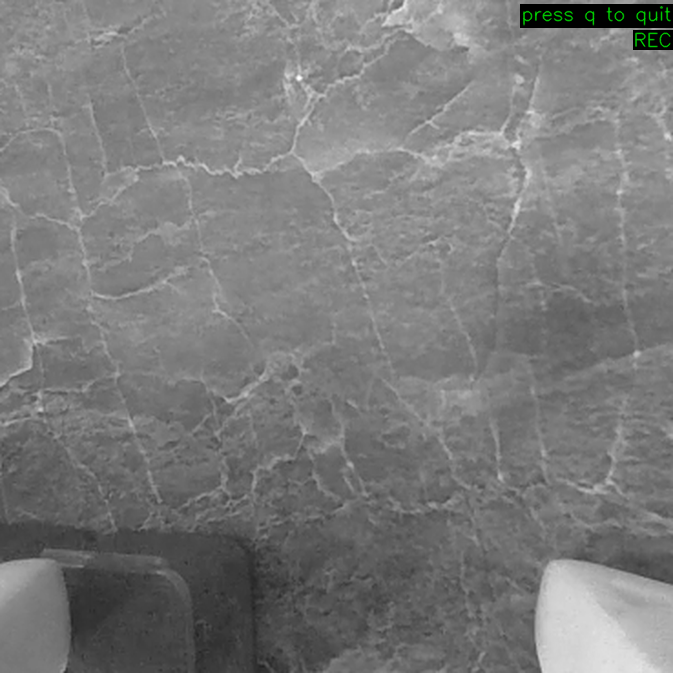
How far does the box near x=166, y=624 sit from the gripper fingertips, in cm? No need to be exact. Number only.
2
